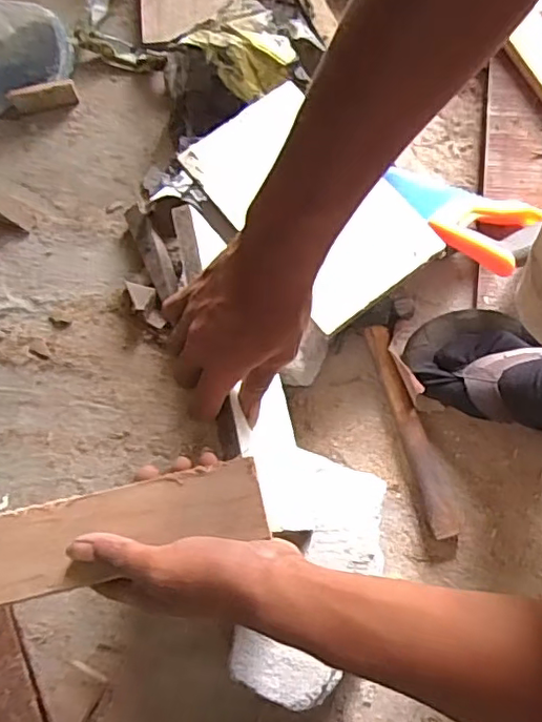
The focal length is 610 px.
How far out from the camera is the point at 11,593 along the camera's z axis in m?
0.371

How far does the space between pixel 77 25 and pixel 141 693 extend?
0.771 m

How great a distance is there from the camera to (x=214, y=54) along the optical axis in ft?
2.277

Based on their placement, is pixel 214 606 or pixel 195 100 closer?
pixel 214 606

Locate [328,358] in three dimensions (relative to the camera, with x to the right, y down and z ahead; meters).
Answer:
(0.062, -0.002, 0.642)

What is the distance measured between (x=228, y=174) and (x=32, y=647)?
49.2cm

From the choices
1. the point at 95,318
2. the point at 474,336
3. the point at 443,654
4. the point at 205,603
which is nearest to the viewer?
the point at 443,654

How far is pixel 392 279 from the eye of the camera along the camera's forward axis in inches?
22.82

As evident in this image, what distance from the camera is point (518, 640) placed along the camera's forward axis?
27.3 centimetres

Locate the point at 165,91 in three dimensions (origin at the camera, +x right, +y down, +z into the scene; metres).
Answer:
(-0.124, -0.322, 0.754)

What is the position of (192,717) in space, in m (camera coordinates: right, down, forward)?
(-0.069, 0.322, 0.549)

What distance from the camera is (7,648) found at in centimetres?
54.3

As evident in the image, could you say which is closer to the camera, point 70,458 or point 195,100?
point 70,458

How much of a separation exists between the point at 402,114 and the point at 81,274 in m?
0.478

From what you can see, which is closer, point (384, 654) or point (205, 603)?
point (384, 654)

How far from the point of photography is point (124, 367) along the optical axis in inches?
26.05

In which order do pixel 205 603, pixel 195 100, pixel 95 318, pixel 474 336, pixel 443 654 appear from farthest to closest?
1. pixel 195 100
2. pixel 95 318
3. pixel 474 336
4. pixel 205 603
5. pixel 443 654

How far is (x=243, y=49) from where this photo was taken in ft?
2.289

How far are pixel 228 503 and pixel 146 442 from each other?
0.906 ft

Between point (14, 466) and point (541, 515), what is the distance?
532 mm

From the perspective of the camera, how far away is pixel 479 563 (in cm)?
56.5

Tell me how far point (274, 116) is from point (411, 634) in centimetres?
52.5

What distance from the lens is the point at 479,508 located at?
581mm
